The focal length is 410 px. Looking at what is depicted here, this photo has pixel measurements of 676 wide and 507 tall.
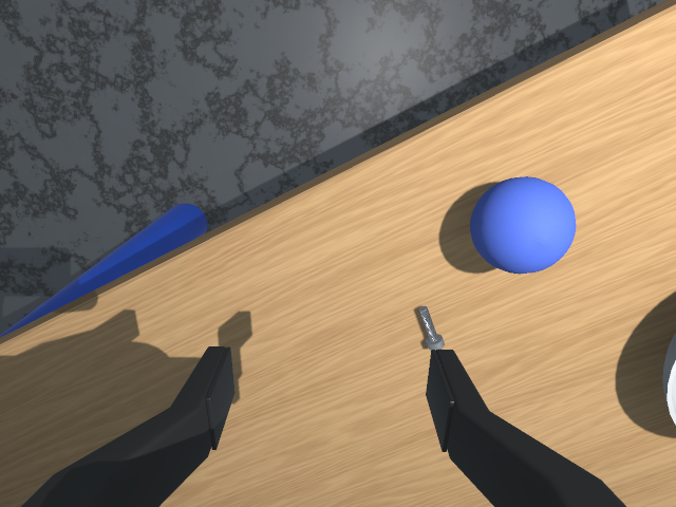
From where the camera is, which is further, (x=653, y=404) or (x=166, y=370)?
(x=653, y=404)

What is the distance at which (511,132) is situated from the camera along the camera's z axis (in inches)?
9.31

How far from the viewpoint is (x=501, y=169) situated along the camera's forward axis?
244mm

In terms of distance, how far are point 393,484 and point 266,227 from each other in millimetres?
235

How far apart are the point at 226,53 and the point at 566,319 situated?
779 mm

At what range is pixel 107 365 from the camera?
0.288m

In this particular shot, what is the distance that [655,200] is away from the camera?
253mm

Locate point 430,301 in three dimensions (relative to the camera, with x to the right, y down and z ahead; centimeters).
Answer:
(6.1, 3.2, 27.5)

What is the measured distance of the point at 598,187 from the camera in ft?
0.817

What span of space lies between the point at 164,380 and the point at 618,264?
1.038ft

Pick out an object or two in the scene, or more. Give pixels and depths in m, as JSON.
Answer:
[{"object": "bolt", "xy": [430, 329], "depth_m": 0.273}, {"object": "ball", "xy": [523, 225], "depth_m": 0.204}]

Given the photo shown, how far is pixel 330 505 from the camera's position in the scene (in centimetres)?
34.2

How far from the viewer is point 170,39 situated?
79.8 cm

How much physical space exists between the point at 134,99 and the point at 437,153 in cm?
79.9

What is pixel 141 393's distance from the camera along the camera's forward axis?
297 mm

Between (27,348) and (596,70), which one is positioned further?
(27,348)

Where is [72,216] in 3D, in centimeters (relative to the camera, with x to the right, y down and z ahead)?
(-59.0, -8.3, 92.0)

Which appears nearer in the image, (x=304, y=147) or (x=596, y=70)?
(x=596, y=70)
